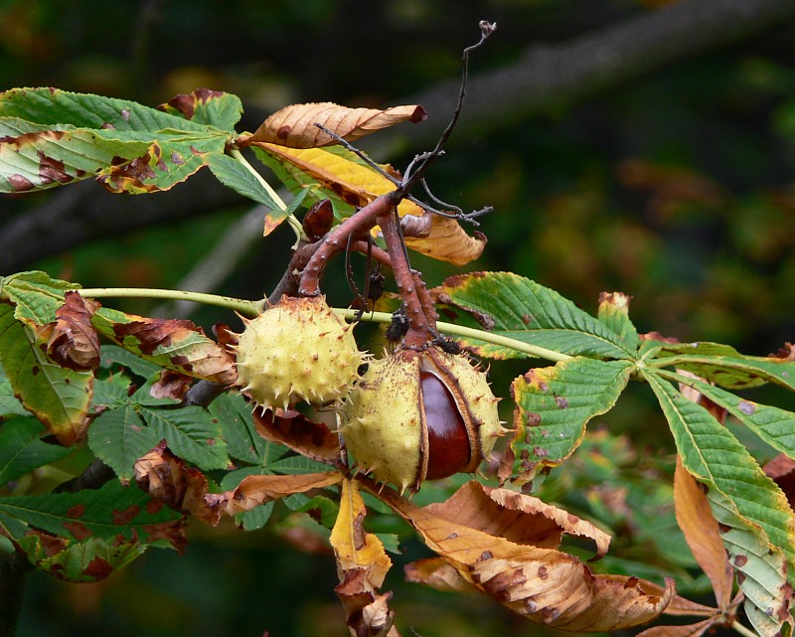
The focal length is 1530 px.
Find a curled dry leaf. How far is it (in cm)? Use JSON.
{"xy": [530, 571], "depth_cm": 52.1}
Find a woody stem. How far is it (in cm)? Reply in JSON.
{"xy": [405, 284], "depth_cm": 54.4}
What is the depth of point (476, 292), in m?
0.631
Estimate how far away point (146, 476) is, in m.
0.522
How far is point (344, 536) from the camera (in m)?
0.532
